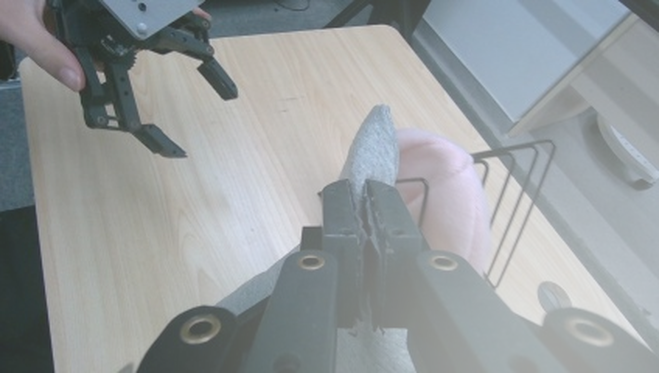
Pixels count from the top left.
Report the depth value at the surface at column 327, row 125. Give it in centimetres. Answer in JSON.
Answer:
{"result_cm": 49}
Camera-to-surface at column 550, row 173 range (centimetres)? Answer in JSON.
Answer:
{"result_cm": 143}
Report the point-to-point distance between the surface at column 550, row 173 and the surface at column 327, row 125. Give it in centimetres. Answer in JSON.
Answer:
{"result_cm": 134}
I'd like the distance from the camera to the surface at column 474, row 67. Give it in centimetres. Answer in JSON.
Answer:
{"result_cm": 154}
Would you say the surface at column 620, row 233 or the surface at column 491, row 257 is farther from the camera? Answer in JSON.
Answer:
{"result": "surface at column 620, row 233"}
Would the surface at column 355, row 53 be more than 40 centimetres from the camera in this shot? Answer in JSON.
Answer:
{"result": true}
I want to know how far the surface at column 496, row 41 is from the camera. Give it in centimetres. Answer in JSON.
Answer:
{"result_cm": 141}
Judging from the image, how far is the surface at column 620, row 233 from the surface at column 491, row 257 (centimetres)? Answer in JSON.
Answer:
{"result_cm": 132}
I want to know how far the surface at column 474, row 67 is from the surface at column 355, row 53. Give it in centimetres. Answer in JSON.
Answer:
{"result_cm": 118}
